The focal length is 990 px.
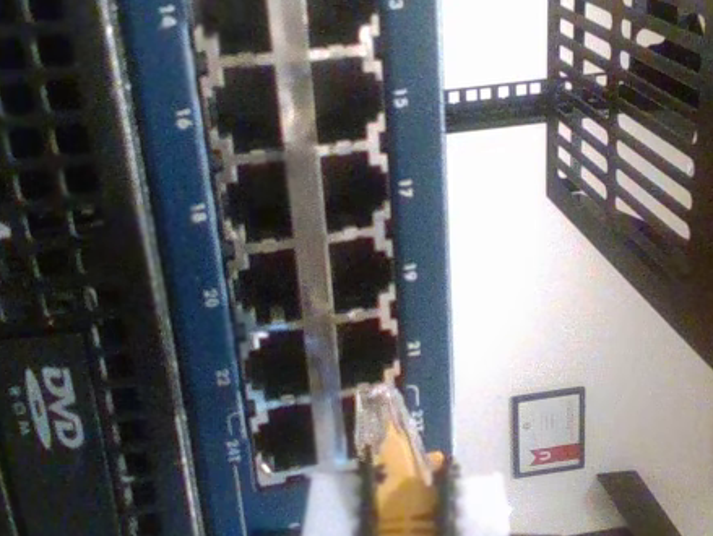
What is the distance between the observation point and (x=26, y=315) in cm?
13.5

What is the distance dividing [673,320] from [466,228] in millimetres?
3309

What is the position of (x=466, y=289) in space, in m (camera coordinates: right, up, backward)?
(0.433, -0.086, -3.860)

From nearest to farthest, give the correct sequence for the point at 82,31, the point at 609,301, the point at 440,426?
the point at 82,31 < the point at 440,426 < the point at 609,301

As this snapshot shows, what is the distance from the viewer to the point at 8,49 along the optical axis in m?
0.122

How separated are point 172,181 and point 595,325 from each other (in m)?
4.043

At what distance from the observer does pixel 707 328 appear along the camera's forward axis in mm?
404

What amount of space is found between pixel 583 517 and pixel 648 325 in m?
1.093

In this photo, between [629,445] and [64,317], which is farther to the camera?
[629,445]

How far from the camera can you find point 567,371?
13.608 feet

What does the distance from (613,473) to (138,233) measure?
15.355 ft

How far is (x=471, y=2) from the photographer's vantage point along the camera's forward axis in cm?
254.2

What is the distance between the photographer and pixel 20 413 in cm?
14.0

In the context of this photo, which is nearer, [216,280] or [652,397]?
[216,280]

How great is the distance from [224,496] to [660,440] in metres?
4.575

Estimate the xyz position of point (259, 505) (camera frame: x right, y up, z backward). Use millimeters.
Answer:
(-16, -40, -168)

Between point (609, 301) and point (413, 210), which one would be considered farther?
point (609, 301)

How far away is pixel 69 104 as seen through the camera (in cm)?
12.6

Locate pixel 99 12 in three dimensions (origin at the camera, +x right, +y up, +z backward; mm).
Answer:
(-31, 31, -122)

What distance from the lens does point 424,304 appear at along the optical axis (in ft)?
0.520

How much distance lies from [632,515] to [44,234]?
462.1 cm

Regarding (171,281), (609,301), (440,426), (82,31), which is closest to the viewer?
(82,31)

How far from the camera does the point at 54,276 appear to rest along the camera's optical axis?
0.134 meters
